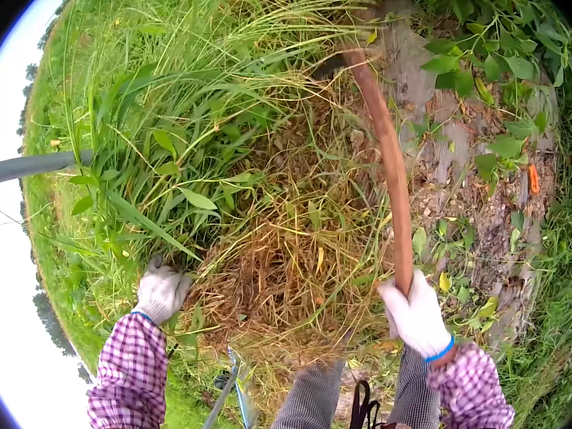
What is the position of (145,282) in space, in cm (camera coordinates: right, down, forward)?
(-26.8, 12.6, 34.6)

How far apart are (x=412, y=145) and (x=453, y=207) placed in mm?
238

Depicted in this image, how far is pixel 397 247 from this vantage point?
25.8cm

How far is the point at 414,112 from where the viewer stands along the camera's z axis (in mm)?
499

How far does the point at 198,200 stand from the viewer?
1.038ft

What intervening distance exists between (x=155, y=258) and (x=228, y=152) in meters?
0.26

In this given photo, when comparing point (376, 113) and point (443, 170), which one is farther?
point (443, 170)

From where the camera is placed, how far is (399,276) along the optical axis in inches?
10.04

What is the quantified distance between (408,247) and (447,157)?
464 mm

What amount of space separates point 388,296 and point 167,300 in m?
0.35

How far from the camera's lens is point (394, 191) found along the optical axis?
10.21 inches

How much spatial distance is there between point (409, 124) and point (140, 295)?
29.79 inches

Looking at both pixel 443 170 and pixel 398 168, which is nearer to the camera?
pixel 398 168

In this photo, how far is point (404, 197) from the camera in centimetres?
25.3

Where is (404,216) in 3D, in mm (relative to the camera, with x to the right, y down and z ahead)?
(148, 1, 250)

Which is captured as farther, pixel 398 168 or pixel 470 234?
pixel 470 234

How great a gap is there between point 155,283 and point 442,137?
2.580 feet

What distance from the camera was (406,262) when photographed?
25.1 centimetres

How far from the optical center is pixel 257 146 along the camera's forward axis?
27.59 inches

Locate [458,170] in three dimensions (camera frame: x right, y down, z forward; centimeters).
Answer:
(51.4, -13.7, 51.0)

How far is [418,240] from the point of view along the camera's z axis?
1.947ft
